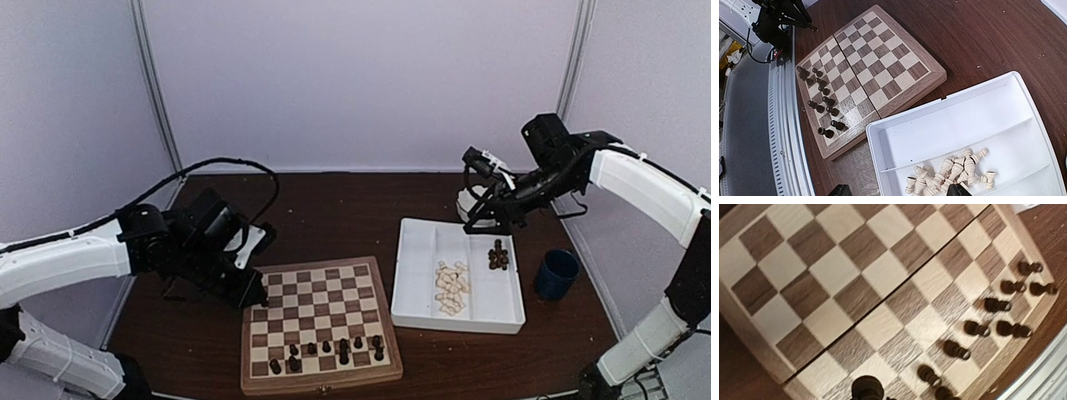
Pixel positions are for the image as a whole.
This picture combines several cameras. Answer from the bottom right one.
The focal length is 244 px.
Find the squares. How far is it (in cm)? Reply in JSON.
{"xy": [849, 240], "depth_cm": 19.7}
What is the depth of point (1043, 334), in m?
0.26
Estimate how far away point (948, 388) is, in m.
0.21
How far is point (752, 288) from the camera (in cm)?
18.2
